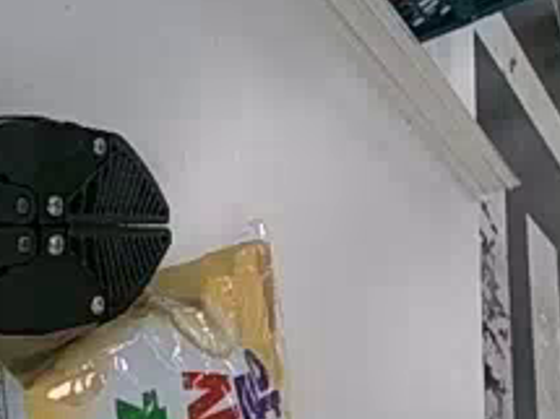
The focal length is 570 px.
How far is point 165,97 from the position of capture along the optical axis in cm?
27.0

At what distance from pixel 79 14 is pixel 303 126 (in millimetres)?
145

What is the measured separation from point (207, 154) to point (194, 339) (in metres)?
0.090

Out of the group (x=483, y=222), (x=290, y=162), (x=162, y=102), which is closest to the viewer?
(x=162, y=102)

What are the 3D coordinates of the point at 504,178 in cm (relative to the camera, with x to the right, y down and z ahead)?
(21.5, -3.0, 52.3)

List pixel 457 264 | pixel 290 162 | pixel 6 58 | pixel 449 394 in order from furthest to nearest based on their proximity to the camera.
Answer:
1. pixel 457 264
2. pixel 449 394
3. pixel 290 162
4. pixel 6 58

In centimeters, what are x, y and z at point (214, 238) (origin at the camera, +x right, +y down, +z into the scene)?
(-3.0, 1.4, 27.4)

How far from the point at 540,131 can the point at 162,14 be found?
159.11 inches

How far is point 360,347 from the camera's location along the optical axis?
1.125ft

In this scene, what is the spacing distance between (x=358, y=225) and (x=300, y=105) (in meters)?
0.086

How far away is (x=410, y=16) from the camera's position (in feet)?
1.438

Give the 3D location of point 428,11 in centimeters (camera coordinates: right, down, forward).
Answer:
(11.6, -15.4, 43.2)

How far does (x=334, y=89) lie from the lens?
1.258 ft

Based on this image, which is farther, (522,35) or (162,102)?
(522,35)

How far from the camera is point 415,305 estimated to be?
1.329 ft

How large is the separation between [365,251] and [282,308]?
3.77 inches

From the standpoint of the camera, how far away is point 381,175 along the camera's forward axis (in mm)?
410

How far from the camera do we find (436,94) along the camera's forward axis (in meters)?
0.444

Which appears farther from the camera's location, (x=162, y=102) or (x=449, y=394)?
(x=449, y=394)

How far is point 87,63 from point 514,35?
4146 mm

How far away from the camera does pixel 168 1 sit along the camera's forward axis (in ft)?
0.931

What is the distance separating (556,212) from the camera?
3.720 m

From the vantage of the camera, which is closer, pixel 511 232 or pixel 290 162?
pixel 290 162
